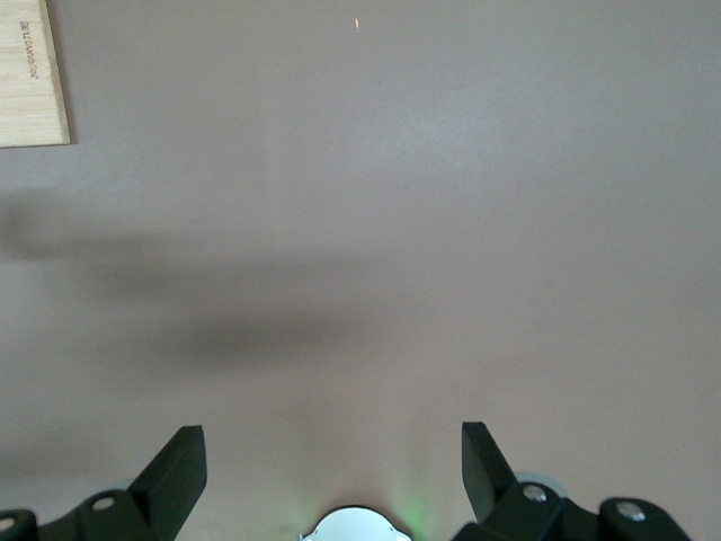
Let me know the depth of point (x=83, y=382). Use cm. approximately 69.3 centimeters
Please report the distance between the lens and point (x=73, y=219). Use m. approximately 0.641 meters
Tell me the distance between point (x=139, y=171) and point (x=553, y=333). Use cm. approximately 65.5 centimeters
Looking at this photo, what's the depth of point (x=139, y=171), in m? approximately 0.625 meters
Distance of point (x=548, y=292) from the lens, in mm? approximately 643 millimeters
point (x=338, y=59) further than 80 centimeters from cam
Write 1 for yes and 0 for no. 0
